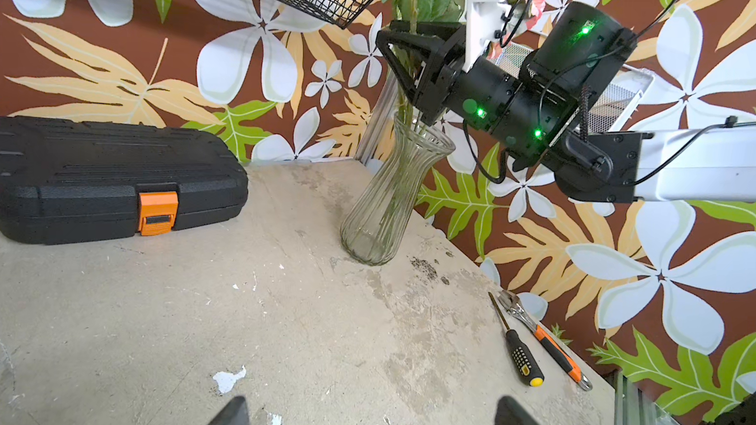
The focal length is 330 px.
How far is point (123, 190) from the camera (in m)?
0.339
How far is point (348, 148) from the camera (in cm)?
86.6
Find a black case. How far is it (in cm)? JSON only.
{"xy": [62, 173], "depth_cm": 31.5}
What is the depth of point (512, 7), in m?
0.300
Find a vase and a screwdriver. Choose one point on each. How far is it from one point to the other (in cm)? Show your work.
Vase: pixel (373, 228), depth ~ 50.8 cm
Screwdriver: pixel (528, 369), depth ~ 48.2 cm
Difference in the image plane ~ 30.2 cm
Depth difference = 50.8 - 48.2 = 2.6 cm
Straight-line distance = sqrt(difference in the image plane**2 + depth difference**2) = sqrt(30.2**2 + 2.6**2) = 30.3 cm
